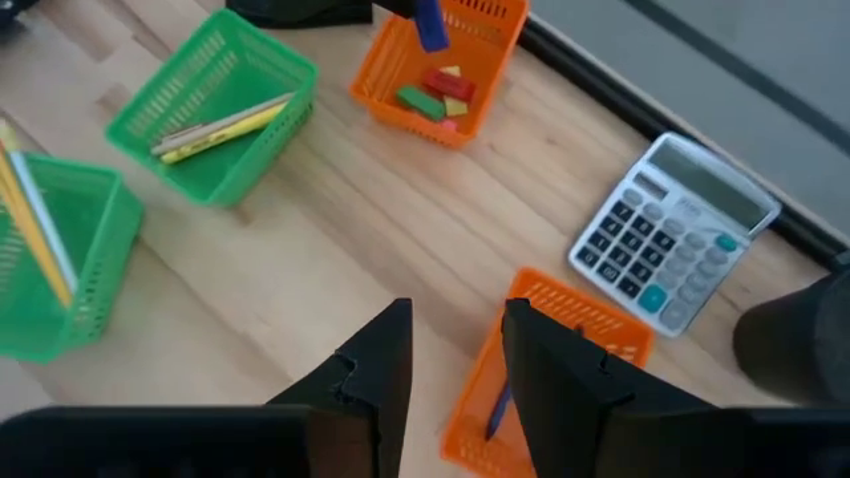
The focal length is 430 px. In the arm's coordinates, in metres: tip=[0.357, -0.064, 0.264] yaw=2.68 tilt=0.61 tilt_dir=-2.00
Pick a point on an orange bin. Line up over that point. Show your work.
Orange bin: pixel (497, 457)
Where the gripper would land: (441, 342)
Error right in the picture ≈ 0.044 m
Error up in the picture ≈ -0.088 m
Picture right, in the arm's axes = (cos(yaw), sin(yaw)) = (cos(2.68), sin(2.68)) = (-0.895, 0.445)
Picture up, in the arm's axes = (-sin(yaw), cos(yaw)) = (-0.445, -0.895)
Move = error right × picture right + error up × picture up = 0.044 × (-0.895, 0.445) + (-0.088) × (-0.445, -0.895) = (0.000, 0.098) m
New position = tip + move = (0.357, -0.064) + (0.000, 0.098) = (0.357, 0.034) m
Distance to move = √(0.000² + 0.098²) = 0.098 m
Already lined up (within 0.02 m)? 0.098 ≥ 0.02, so no
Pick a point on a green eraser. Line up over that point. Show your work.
Green eraser: pixel (412, 94)
Where the gripper would land: (441, 342)
Error right in the picture ≈ -0.026 m
Error up in the picture ≈ 0.232 m
Picture right, in the arm's axes = (cos(yaw), sin(yaw)) = (cos(2.68), sin(2.68)) = (-0.895, 0.445)
Picture up, in the arm's axes = (-sin(yaw), cos(yaw)) = (-0.445, -0.895)
Move = error right × picture right + error up × picture up = -0.026 × (-0.895, 0.445) + 0.232 × (-0.445, -0.895) = (-0.080, -0.219) m
New position = tip + move = (0.357, -0.064) + (-0.080, -0.219) = (0.277, -0.283) m
Distance to move = √((-0.080)² + (-0.219)²) = 0.233 m
Already lined up (within 0.02 m)? 0.233 ≥ 0.02, so no
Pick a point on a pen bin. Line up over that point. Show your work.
Pen bin: pixel (231, 68)
Where the gripper would land: (441, 342)
Error right in the picture ≈ -0.203 m
Error up in the picture ≈ 0.259 m
Picture right, in the arm's axes = (cos(yaw), sin(yaw)) = (cos(2.68), sin(2.68)) = (-0.895, 0.445)
Picture up, in the arm's axes = (-sin(yaw), cos(yaw)) = (-0.445, -0.895)
Move = error right × picture right + error up × picture up = -0.203 × (-0.895, 0.445) + 0.259 × (-0.445, -0.895) = (0.066, -0.322) m
New position = tip + move = (0.357, -0.064) + (0.066, -0.322) = (0.423, -0.386) m
Distance to move = √(0.066² + (-0.322)²) = 0.329 m
Already lined up (within 0.02 m)? 0.329 ≥ 0.02, so no
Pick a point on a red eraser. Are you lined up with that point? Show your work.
Red eraser: pixel (456, 86)
Where the gripper would land: (441, 342)
Error right in the picture ≈ 0.016 m
Error up in the picture ≈ 0.239 m
Picture right, in the arm's axes = (cos(yaw), sin(yaw)) = (cos(2.68), sin(2.68)) = (-0.895, 0.445)
Picture up, in the arm's axes = (-sin(yaw), cos(yaw)) = (-0.445, -0.895)
Move = error right × picture right + error up × picture up = 0.016 × (-0.895, 0.445) + 0.239 × (-0.445, -0.895) = (-0.121, -0.207) m
New position = tip + move = (0.357, -0.064) + (-0.121, -0.207) = (0.236, -0.271) m
Distance to move = √((-0.121)² + (-0.207)²) = 0.240 m
Lined up (within 0.02 m)? 0.240 ≥ 0.02, so no
